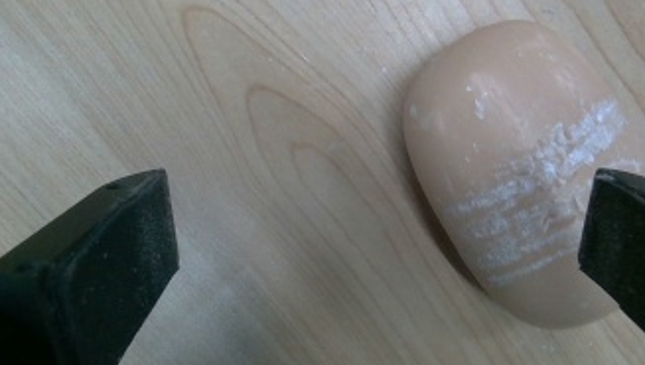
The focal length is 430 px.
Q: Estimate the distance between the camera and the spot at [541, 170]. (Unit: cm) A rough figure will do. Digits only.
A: 11
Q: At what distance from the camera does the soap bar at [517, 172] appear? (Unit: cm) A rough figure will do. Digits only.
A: 11
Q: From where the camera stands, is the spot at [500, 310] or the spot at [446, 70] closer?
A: spot at [446, 70]
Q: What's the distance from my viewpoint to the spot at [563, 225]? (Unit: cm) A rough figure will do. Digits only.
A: 11
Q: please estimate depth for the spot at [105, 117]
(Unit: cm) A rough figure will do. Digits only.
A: 14
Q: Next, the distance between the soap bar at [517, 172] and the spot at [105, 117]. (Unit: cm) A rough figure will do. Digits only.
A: 12
